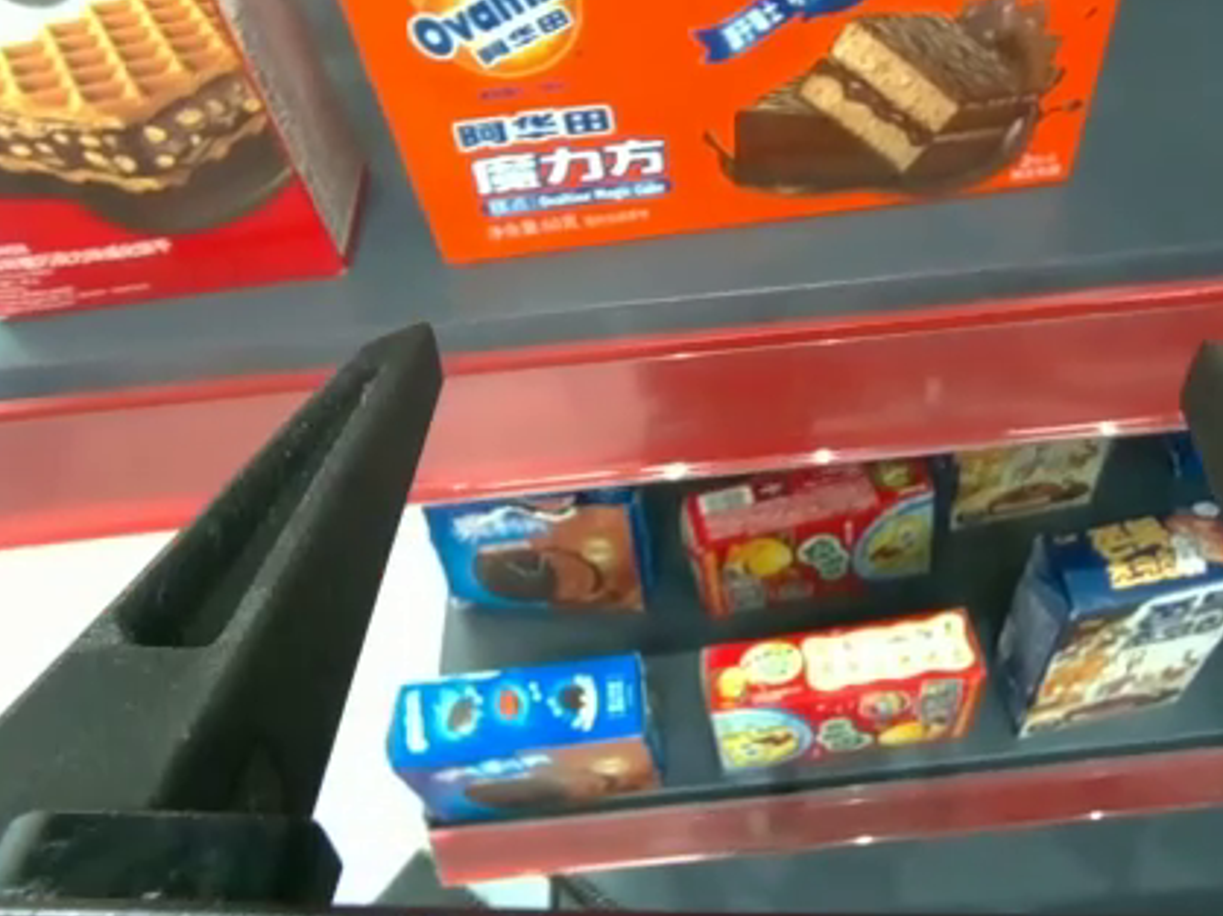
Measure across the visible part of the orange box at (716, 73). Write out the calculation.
True size ~ 17.5 cm
Opposite edges: (370, 73), (1098, 73)
Size in the image = 1098 - 370 = 728 px
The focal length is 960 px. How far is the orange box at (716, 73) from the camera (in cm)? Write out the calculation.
Depth = focal length * true size / size in the image = 960 * 17.5 / 728 = 23.1 cm
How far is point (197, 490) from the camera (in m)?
0.26
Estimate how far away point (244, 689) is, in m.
0.08
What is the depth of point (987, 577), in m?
0.63
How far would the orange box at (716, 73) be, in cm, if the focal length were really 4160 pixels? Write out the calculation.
Depth = focal length * true size / size in the image = 4160 * 17.5 / 728 = 100.0 cm
